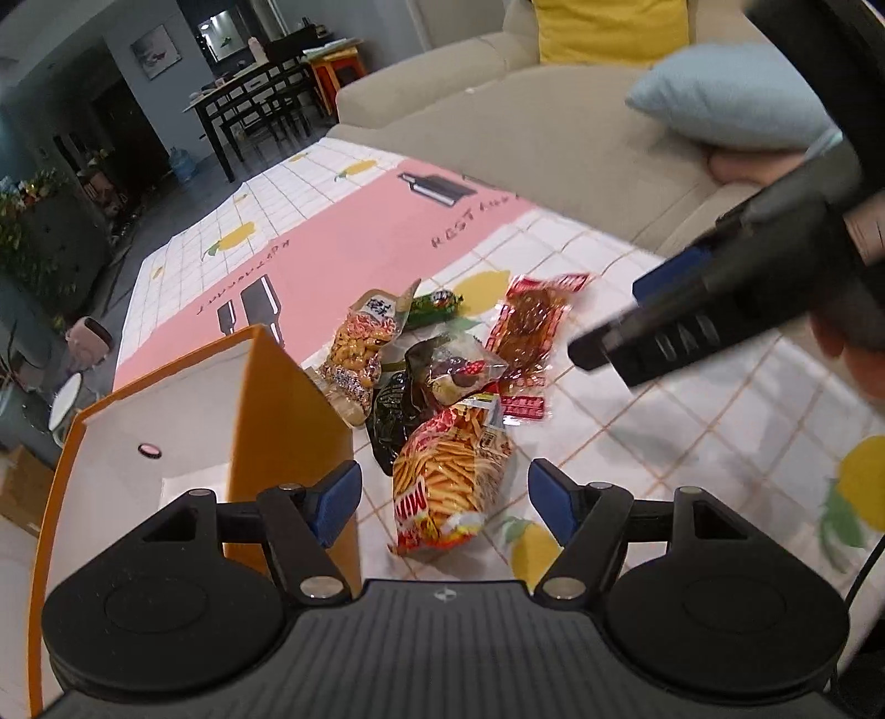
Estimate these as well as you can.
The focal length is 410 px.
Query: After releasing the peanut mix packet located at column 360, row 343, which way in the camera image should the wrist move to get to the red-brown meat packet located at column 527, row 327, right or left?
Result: right
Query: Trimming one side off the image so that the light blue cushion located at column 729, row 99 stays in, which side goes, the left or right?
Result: left
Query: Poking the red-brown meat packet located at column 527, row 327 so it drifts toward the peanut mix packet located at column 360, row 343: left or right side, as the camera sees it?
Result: right
